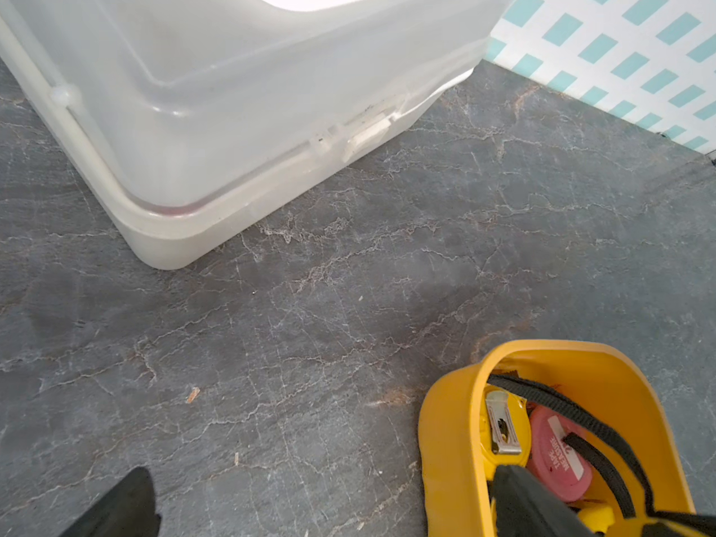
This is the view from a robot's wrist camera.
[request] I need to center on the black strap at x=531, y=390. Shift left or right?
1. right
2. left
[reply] 1
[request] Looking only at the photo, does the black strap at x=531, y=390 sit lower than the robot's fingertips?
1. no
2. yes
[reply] 1
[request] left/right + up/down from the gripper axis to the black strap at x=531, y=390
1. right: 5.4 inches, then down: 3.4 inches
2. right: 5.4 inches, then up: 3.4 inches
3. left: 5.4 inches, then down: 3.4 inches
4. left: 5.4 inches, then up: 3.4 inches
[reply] 1
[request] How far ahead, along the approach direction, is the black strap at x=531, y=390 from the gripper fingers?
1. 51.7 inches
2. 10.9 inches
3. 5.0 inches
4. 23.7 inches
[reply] 3
